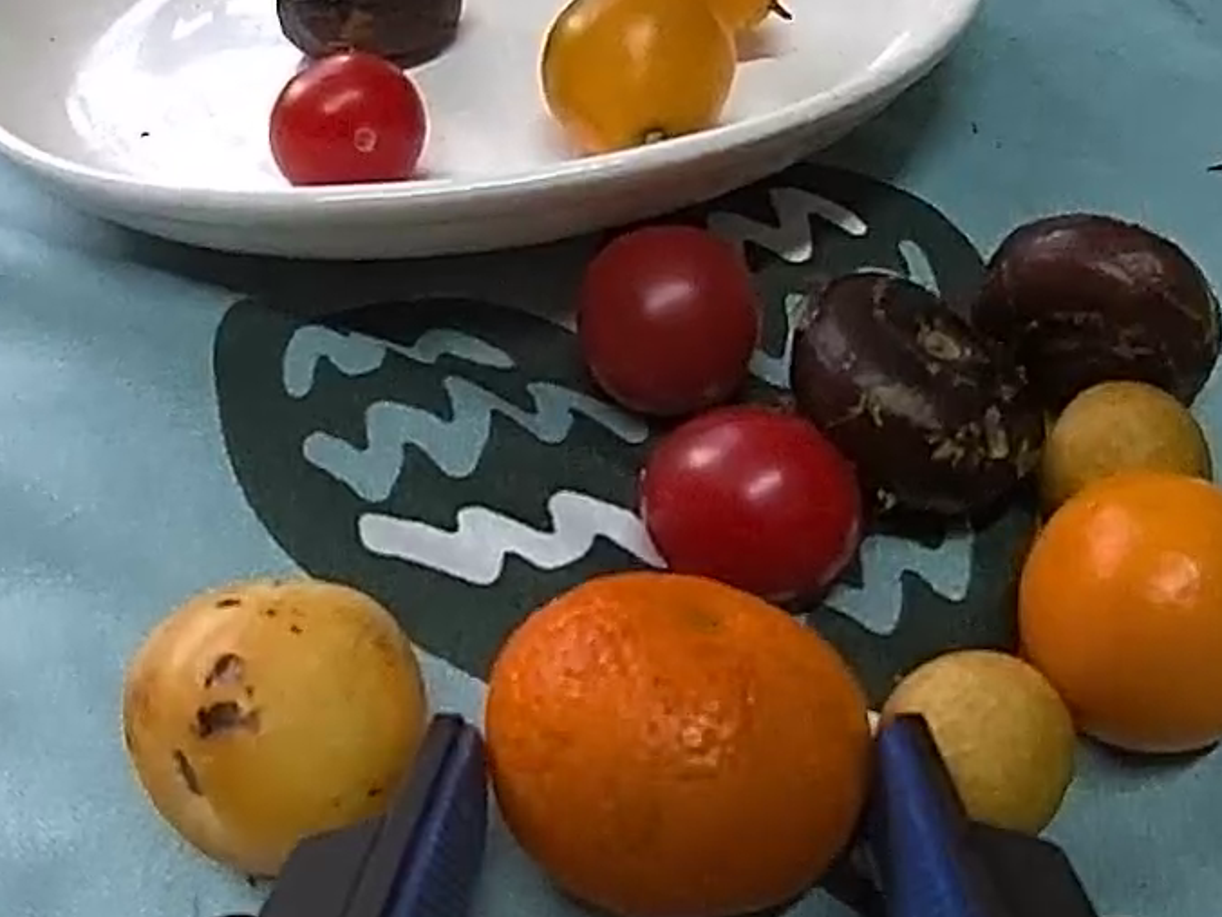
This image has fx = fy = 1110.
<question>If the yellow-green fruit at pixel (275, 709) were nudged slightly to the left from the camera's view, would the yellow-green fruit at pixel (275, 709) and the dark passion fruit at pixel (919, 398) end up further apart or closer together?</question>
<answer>further apart</answer>
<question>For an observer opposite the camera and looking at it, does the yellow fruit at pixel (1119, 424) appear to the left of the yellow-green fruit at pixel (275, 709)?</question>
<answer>yes</answer>
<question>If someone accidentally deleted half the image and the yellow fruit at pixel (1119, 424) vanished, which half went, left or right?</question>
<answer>right</answer>
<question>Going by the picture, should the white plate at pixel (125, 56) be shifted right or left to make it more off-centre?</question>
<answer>left</answer>
